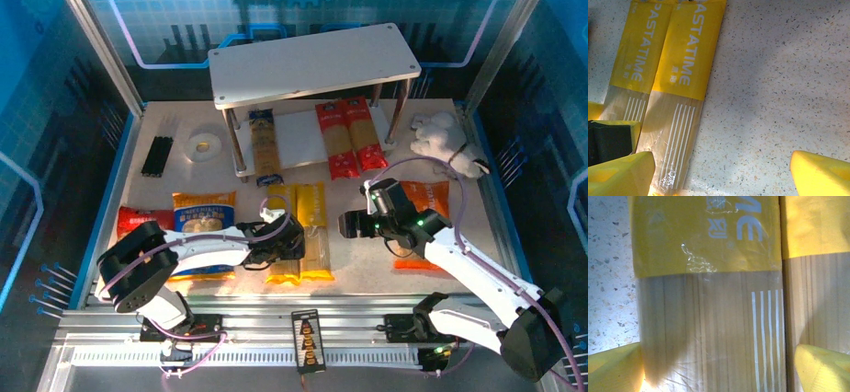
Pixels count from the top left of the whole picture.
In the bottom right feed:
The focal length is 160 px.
How far is the yellow pasta box near (710, 318) displaced sideways from the gripper fingers, in cm? Answer in JSON. Positive means right.
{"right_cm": -0.5}

depth of the yellow pasta box near (710, 318)
Answer in cm. Answer in JSON.
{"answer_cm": 7.6}

